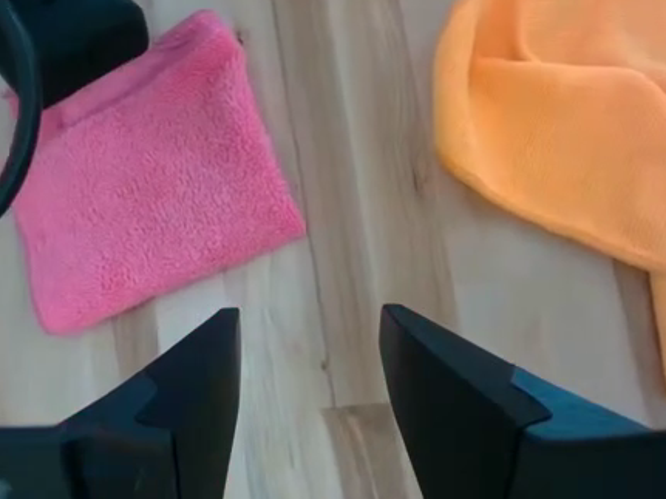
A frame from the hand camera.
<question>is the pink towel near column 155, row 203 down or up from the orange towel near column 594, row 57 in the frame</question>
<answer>down</answer>
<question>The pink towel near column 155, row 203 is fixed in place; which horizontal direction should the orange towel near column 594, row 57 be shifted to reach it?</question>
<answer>left</answer>
